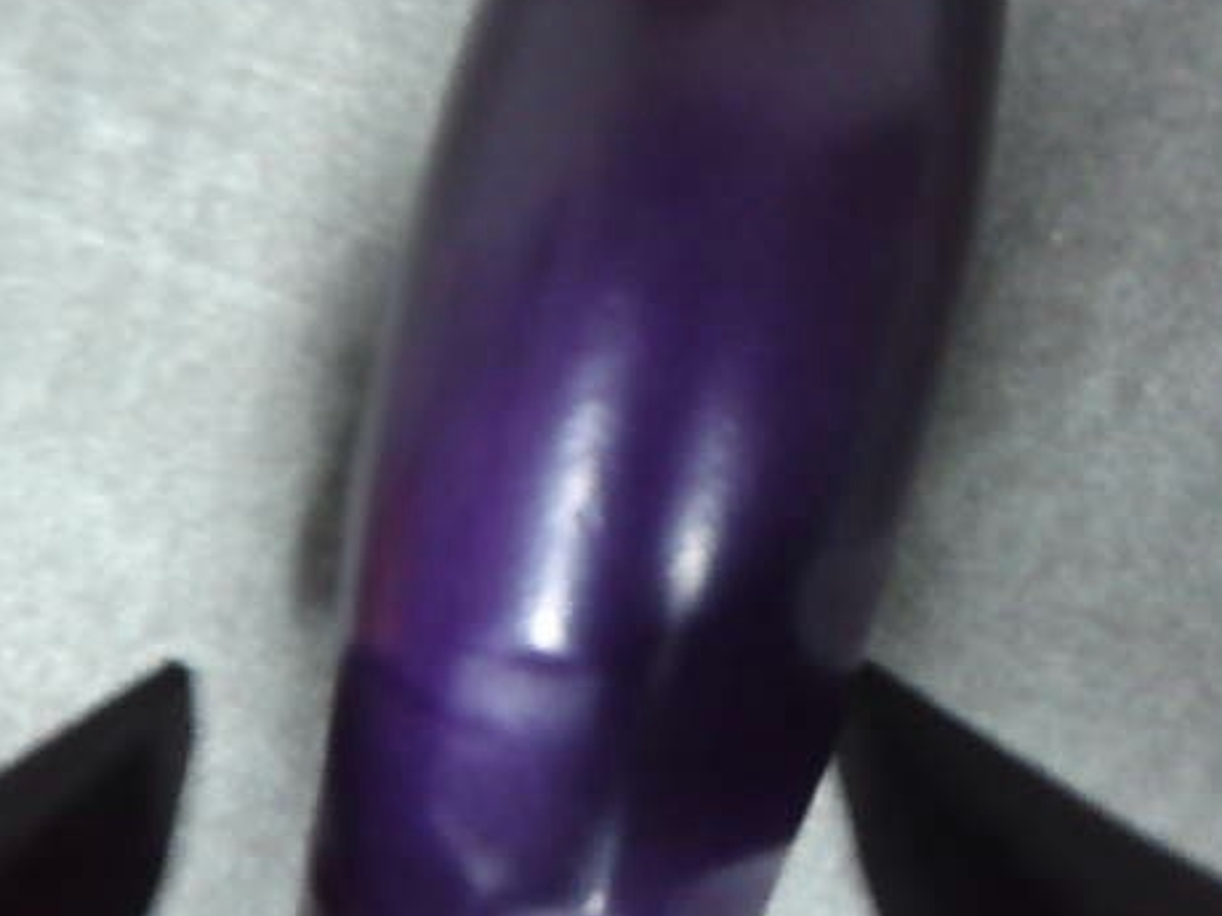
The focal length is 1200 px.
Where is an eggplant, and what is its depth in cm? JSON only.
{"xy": [674, 438], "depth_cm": 8.1}
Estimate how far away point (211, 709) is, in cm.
14.1
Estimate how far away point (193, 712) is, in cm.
12.2
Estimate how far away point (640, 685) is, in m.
0.084
